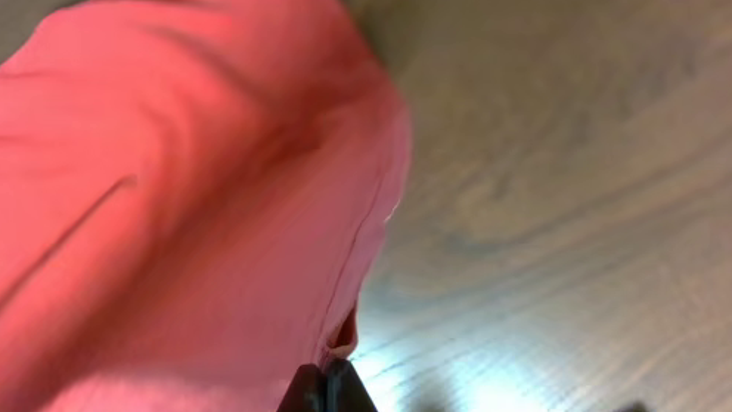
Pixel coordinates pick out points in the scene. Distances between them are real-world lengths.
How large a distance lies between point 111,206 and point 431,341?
30.3 centimetres

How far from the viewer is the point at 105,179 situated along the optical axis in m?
0.407

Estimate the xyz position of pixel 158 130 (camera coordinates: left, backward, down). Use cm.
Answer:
(18.0, -40.2, -6.5)

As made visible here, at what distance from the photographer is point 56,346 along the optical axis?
0.412 m

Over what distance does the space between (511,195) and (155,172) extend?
0.299 m

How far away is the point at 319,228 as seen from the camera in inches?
15.63

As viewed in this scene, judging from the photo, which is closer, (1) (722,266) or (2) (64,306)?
(1) (722,266)

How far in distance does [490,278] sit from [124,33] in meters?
0.370

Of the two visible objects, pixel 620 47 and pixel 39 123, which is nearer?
pixel 620 47

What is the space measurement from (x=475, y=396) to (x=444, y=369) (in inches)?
1.34

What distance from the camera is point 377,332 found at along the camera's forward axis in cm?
40.8

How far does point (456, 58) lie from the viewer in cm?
38.6

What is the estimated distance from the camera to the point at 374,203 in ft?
1.307

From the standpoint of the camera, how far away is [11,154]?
16.20 inches

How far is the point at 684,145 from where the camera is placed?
38.0cm

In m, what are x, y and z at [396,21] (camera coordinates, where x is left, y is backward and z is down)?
(-0.023, -0.388, -0.146)

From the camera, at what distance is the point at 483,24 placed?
15.09 inches

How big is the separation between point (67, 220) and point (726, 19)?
55.0 centimetres

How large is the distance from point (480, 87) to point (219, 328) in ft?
0.958

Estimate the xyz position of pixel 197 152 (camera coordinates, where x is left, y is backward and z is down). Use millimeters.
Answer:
(145, -401, -46)
